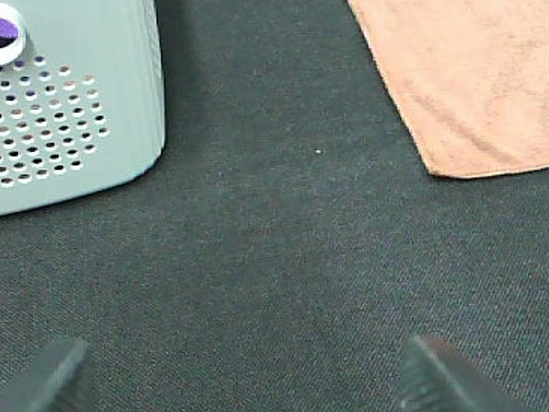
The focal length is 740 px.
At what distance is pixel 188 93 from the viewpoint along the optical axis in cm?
52.9

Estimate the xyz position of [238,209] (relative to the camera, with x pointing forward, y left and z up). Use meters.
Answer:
(0.460, 0.022, -0.002)

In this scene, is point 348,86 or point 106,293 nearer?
point 106,293

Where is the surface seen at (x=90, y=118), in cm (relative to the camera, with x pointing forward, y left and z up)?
(41.3, 10.3, 4.9)

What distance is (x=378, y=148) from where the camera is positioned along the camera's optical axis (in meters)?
0.490

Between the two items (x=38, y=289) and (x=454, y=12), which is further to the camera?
(x=454, y=12)

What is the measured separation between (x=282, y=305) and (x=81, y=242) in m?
0.129

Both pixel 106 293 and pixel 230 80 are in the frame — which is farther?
pixel 230 80

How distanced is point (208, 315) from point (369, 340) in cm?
8.9

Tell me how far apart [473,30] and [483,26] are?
0.034ft

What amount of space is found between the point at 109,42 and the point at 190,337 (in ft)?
0.534

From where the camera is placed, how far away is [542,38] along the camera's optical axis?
558 mm

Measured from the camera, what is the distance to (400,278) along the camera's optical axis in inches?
16.74

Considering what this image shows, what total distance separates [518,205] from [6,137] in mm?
302

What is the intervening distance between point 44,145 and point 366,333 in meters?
0.208

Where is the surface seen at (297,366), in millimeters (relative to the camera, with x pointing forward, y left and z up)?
(392, -12, -84)

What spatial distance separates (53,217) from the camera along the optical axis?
45.9cm

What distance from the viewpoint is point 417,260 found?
1.418 feet

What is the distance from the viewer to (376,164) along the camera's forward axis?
481 millimetres

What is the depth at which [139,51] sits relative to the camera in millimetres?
405

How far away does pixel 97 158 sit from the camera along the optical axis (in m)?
0.439
